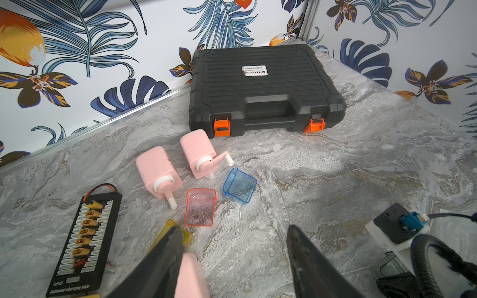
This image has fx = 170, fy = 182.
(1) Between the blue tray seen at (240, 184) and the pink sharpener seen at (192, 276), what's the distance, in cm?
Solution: 17.5cm
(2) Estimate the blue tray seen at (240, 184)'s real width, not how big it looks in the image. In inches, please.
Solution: 2.5in
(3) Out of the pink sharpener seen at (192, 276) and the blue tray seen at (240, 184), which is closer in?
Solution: the pink sharpener
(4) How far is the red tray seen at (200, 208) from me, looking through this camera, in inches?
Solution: 13.0in
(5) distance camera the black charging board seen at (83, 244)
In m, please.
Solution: 0.280m
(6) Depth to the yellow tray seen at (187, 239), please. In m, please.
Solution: 0.299m
